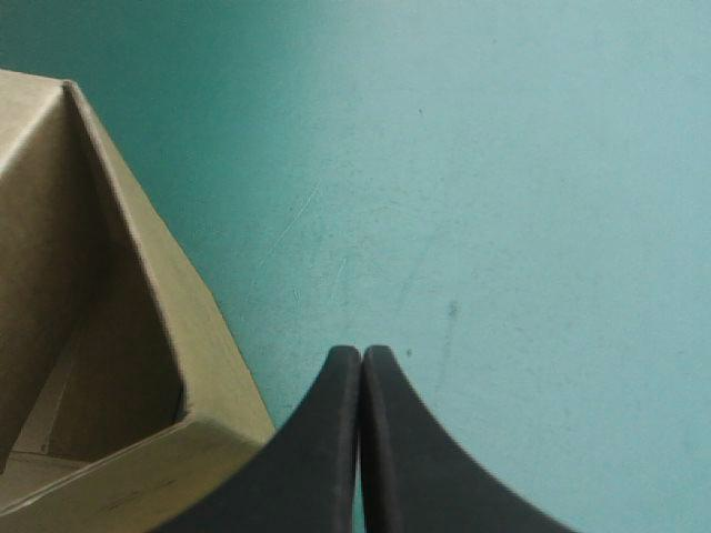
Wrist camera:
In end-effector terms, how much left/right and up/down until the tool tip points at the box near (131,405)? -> Shift it 0.120 meters left and 0.113 meters down.
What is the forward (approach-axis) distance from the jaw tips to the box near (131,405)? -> 0.140 meters more.
